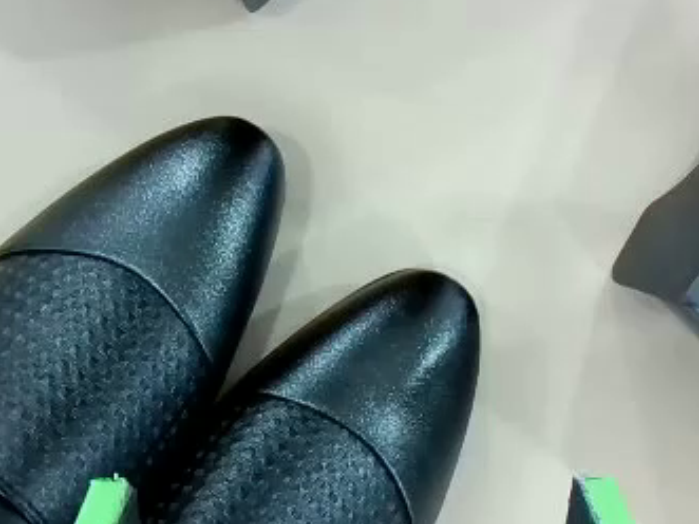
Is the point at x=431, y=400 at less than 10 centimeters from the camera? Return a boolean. False
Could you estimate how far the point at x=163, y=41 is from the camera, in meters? 0.269 meters.
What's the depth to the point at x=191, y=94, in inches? 10.5 inches.
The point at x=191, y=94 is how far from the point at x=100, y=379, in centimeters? 11.9 centimeters.
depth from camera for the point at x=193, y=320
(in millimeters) 211 millimeters.
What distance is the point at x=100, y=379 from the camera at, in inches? 7.5 inches.
